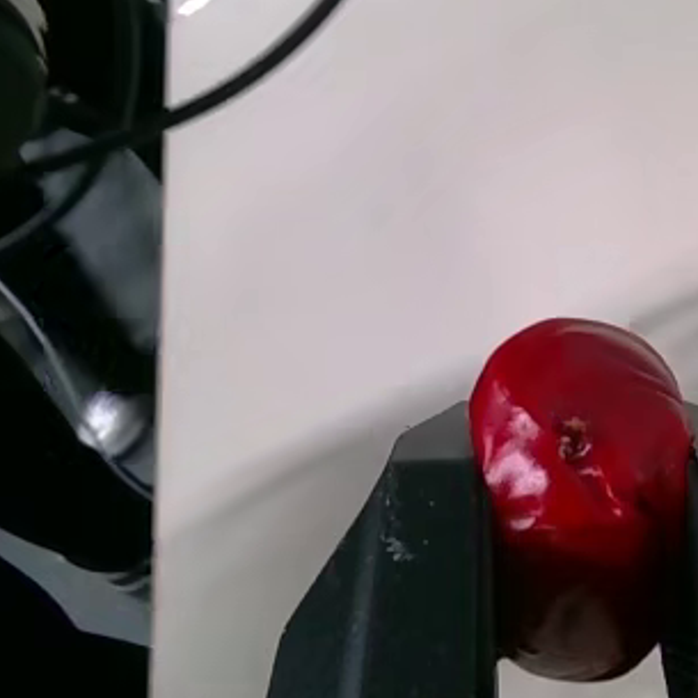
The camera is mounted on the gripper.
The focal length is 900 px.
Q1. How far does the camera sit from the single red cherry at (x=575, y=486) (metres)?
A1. 0.072 metres.

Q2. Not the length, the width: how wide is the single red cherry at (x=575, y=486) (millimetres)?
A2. 16 millimetres.

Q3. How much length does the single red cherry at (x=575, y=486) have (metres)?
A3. 0.032 metres.

